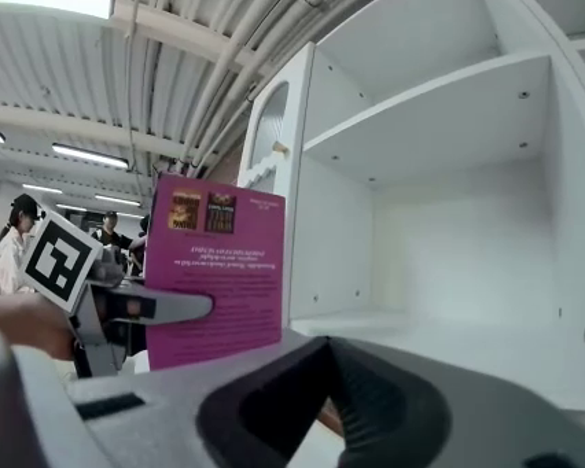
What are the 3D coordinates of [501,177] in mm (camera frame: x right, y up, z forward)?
(378, 110, 256)

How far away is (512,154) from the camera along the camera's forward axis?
22.4cm

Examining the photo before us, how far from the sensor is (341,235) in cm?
42.0

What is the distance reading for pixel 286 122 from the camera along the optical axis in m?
0.41

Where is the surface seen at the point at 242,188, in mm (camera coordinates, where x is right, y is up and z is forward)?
(-66, 58, 271)

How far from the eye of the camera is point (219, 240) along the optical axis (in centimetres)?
24.9

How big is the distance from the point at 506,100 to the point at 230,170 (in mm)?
2040

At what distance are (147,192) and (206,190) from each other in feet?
14.96

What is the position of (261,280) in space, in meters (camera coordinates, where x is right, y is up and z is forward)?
(-0.040, -0.059, 0.264)

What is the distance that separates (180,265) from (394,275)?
16.09 inches

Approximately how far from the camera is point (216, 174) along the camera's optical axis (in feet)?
7.97

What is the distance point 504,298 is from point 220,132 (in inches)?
91.34

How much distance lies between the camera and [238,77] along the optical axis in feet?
4.13

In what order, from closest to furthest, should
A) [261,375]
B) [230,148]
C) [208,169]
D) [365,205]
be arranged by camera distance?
[261,375] → [365,205] → [230,148] → [208,169]

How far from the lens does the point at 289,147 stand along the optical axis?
383mm

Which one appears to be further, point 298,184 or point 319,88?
point 319,88

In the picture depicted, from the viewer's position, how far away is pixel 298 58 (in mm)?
444

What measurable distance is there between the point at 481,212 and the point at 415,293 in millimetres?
214

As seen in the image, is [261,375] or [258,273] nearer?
[261,375]

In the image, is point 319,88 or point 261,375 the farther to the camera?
point 319,88

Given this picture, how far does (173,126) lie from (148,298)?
3.02 m

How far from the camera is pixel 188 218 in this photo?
0.782 feet

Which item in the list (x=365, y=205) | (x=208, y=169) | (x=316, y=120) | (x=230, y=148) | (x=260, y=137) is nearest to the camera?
(x=316, y=120)
